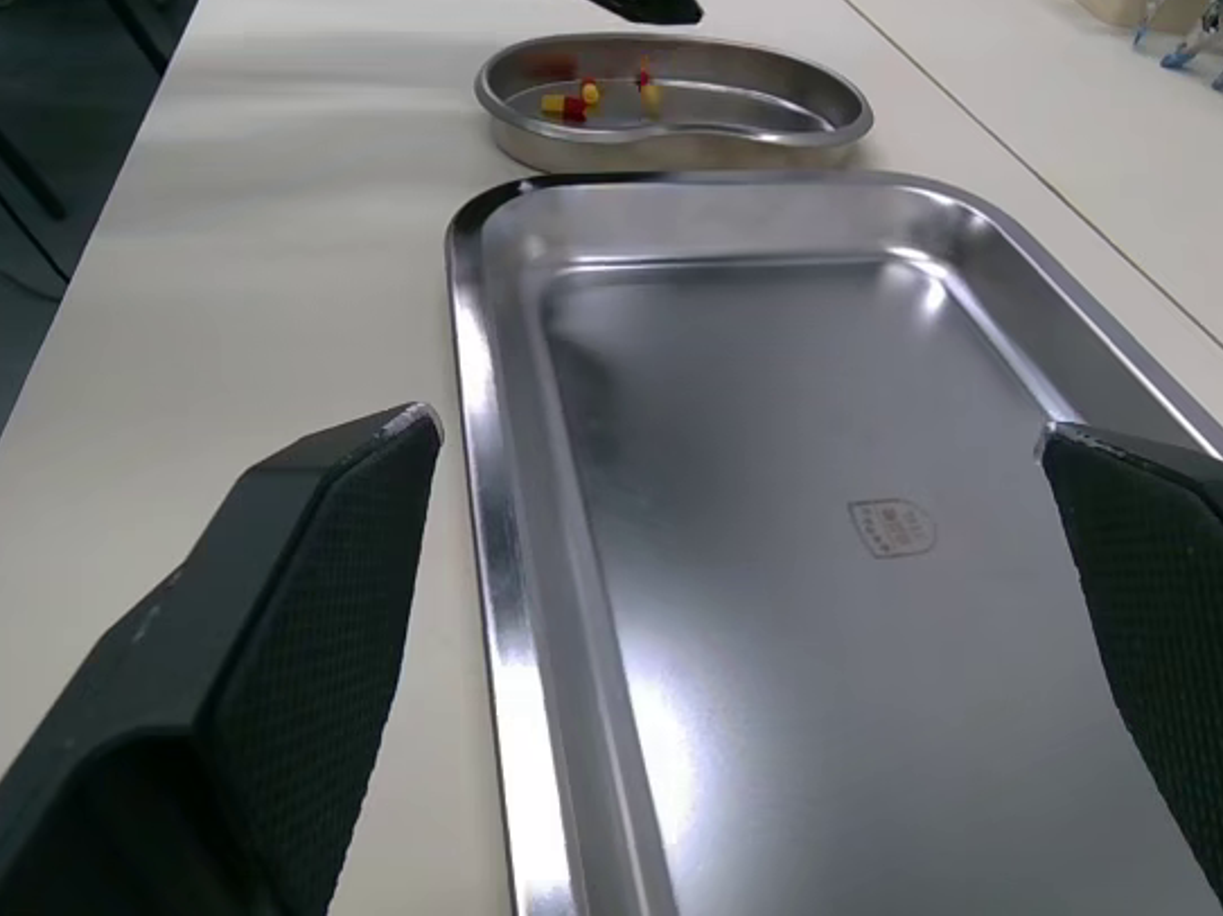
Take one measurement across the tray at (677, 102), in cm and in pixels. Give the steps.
Physical span ≈ 17.4 cm
Edges: (481, 102), (865, 102)
Apparent span = 865 - 481 = 384 px
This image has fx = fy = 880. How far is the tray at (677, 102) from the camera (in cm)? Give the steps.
Distance from the camera = focal length * physical span / apparent span = 880 * 17.4 / 384 = 39.9 cm
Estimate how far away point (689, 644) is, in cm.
20.3
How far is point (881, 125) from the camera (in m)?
0.443
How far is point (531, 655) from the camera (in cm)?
17.1
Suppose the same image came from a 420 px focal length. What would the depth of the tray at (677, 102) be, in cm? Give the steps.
Distance from the camera = focal length * physical span / apparent span = 420 * 17.4 / 384 = 19.0 cm
